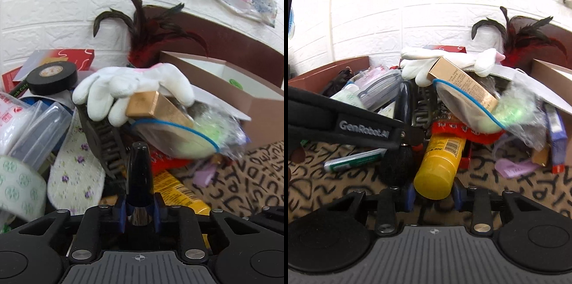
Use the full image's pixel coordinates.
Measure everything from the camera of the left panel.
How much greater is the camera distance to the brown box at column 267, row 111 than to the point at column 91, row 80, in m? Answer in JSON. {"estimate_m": 0.114}
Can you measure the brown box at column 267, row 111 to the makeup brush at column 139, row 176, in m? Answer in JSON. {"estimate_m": 0.293}
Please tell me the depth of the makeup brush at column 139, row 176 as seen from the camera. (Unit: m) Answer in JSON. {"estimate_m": 0.121}
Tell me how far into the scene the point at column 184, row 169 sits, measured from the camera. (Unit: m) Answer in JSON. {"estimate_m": 0.272}
